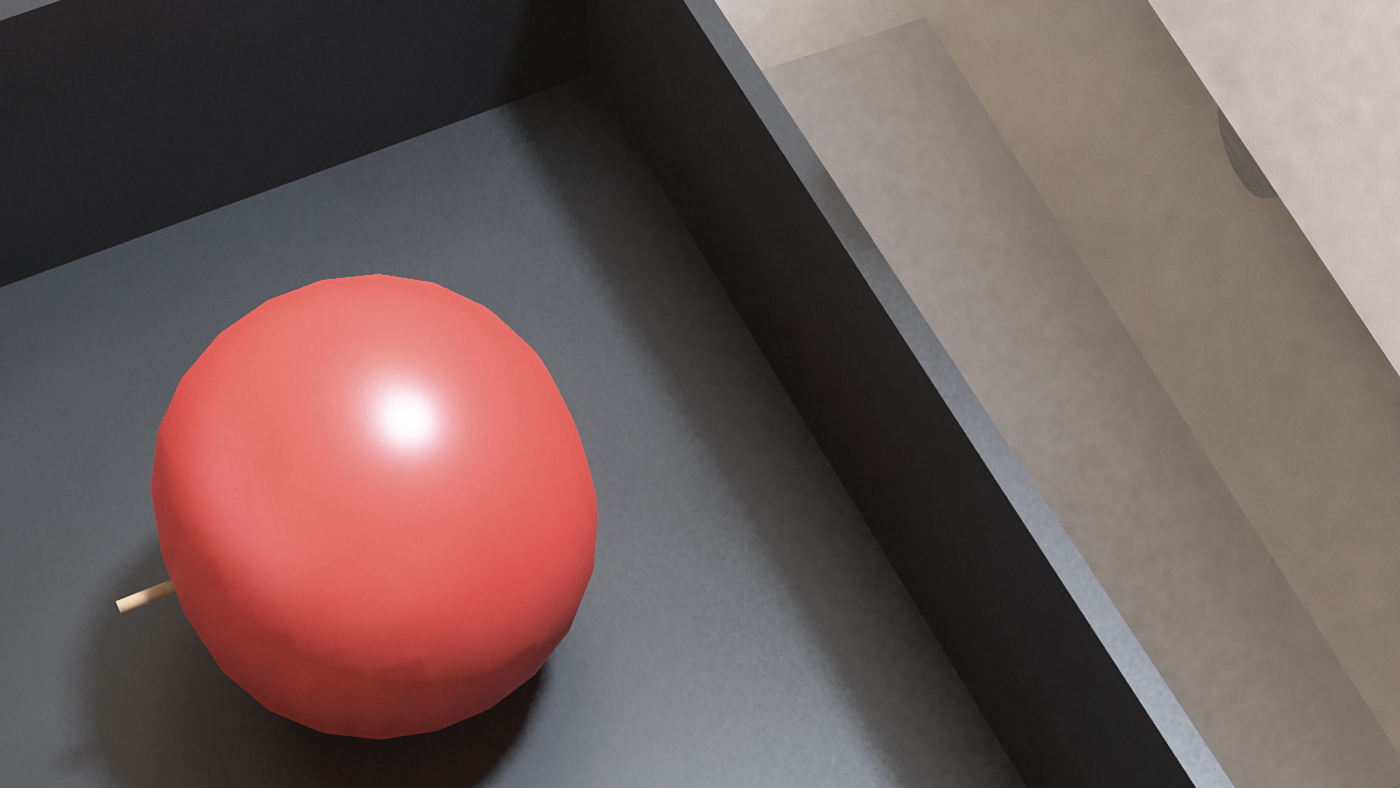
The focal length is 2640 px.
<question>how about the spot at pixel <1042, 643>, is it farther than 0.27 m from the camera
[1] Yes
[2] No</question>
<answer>[1] Yes</answer>
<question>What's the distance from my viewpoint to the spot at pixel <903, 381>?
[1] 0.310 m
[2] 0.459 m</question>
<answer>[2] 0.459 m</answer>
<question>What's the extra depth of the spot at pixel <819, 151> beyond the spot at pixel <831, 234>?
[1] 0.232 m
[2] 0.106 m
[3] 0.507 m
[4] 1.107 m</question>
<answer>[2] 0.106 m</answer>
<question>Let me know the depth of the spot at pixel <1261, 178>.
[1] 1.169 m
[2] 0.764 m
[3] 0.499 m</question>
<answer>[3] 0.499 m</answer>
